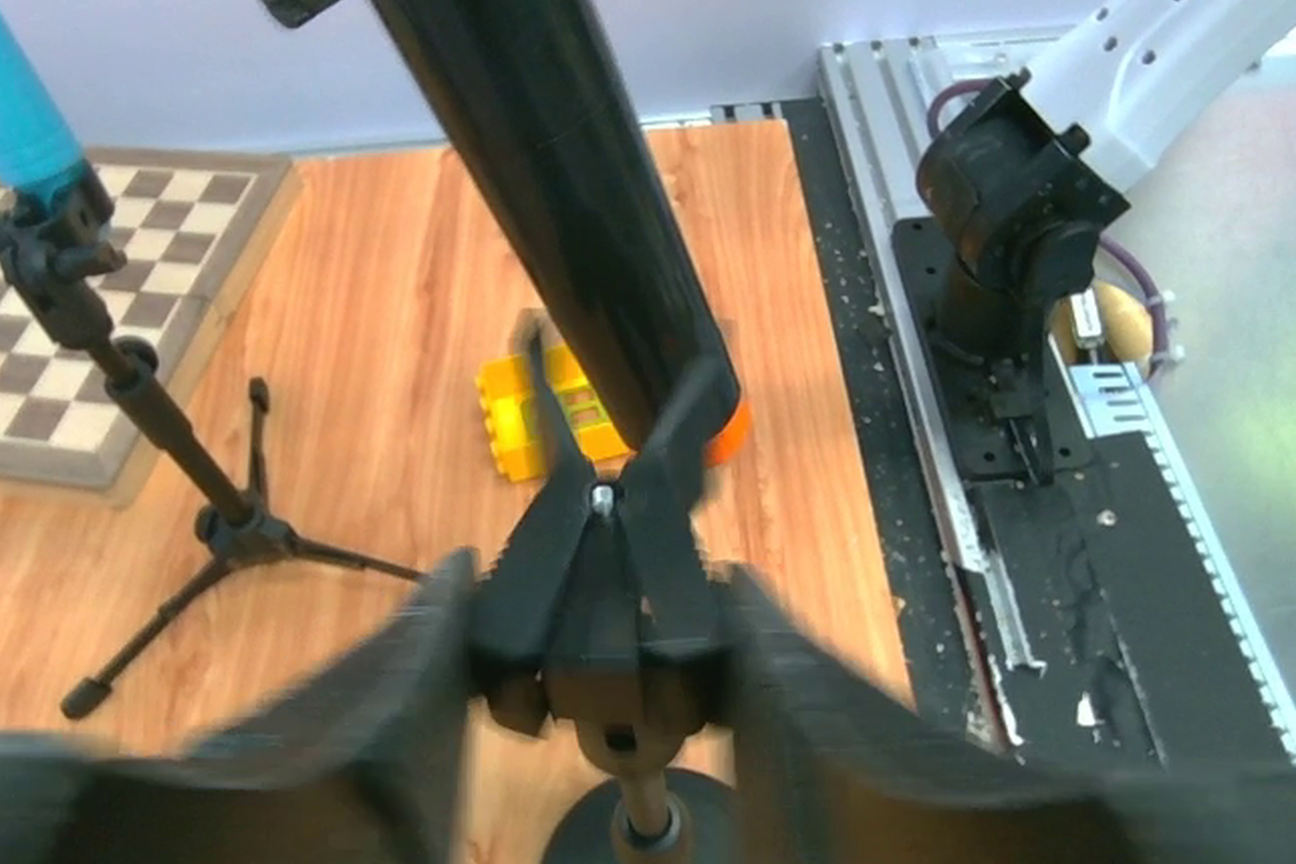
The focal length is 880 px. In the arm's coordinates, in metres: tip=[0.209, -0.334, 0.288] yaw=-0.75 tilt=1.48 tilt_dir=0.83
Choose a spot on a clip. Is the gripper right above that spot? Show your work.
Clip: pixel (611, 512)
Going straight down, the gripper lands at: (602, 577)
Error right in the image ≈ 0.003 m
Error up in the image ≈ 0.004 m
Image right, in the arm's axes = (cos(yaw), sin(yaw)) = (cos(-0.75), sin(-0.75)) = (0.732, -0.682)
Image up, in the arm's axes = (-sin(yaw), cos(yaw)) = (0.682, 0.732)
Move = error right × image right + error up × image up = 0.003 × (0.732, -0.682) + 0.004 × (0.682, 0.732) = (0.005, 0.001) m
Target = tip + move = (0.209, -0.334) + (0.005, 0.001) = (0.214, -0.333) m
Distance to move = √(0.005² + 0.001²) = 0.005 m
Lined up (within 0.02 m)? 0.005 < 0.02, so yes
